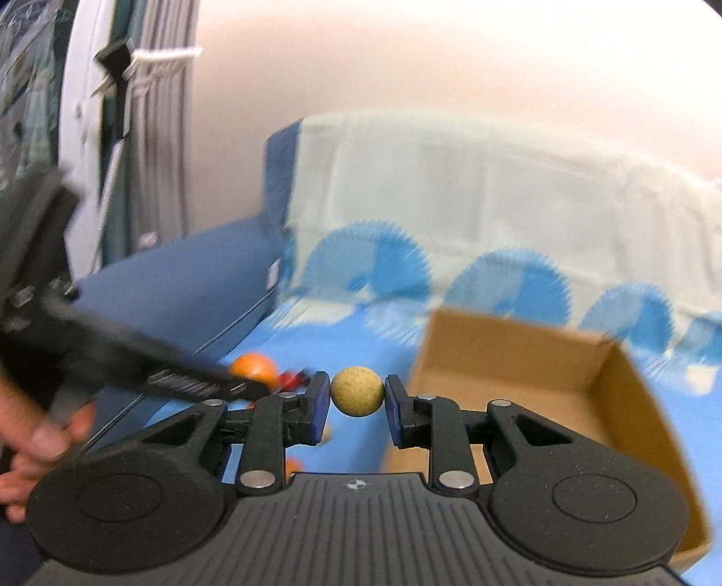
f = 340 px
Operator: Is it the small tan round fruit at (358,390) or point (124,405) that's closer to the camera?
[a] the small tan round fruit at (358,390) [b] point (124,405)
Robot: a
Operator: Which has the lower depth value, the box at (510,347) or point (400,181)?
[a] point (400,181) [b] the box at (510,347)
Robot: b
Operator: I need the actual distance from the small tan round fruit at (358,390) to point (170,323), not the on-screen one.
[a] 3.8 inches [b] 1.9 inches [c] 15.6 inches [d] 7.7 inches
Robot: c
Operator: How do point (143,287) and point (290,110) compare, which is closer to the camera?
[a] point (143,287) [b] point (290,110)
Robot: a
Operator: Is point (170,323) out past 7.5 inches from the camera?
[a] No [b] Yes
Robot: b
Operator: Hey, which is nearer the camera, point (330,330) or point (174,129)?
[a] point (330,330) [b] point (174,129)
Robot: a
